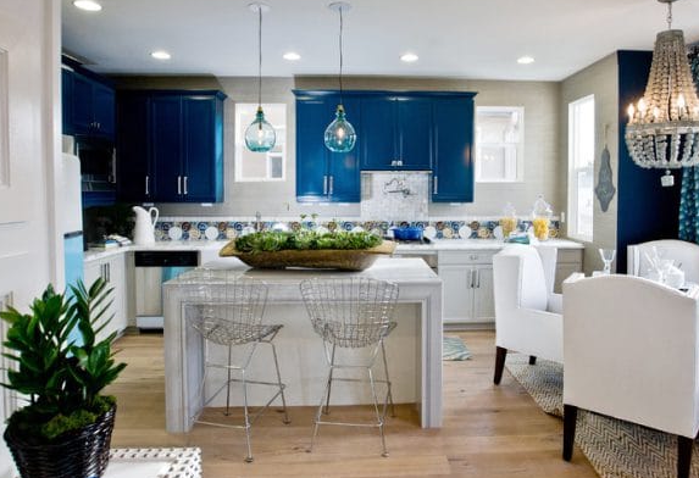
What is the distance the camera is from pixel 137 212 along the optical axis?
5.13m

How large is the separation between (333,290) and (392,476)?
0.98 meters

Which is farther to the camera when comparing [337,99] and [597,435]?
[337,99]

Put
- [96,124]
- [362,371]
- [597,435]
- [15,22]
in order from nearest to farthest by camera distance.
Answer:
[15,22]
[597,435]
[362,371]
[96,124]

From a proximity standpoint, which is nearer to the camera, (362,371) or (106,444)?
(106,444)

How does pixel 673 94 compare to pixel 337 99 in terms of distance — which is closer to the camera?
pixel 673 94

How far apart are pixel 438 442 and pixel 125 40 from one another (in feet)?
12.6

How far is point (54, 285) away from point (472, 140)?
4.33 metres

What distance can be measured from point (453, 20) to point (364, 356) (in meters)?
2.42

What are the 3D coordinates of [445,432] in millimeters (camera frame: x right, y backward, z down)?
(573, -2920, 1123)

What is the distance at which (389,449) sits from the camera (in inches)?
109

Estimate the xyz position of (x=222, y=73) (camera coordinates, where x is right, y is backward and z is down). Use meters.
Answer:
(-1.33, -5.26, -1.76)

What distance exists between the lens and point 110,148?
5183 mm

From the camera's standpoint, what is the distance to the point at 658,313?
214 cm

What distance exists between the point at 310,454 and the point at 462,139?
11.6 ft

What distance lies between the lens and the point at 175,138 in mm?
5217

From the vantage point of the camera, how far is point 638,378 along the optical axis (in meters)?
2.24

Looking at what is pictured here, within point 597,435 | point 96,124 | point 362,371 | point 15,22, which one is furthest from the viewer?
point 96,124

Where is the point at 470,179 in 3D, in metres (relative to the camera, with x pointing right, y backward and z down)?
(1.32, -5.19, -0.65)

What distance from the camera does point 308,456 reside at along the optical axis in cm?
274

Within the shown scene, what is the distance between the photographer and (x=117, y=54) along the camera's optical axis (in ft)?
14.8

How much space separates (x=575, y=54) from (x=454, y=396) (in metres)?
3.13

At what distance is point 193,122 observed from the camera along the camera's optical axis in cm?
519
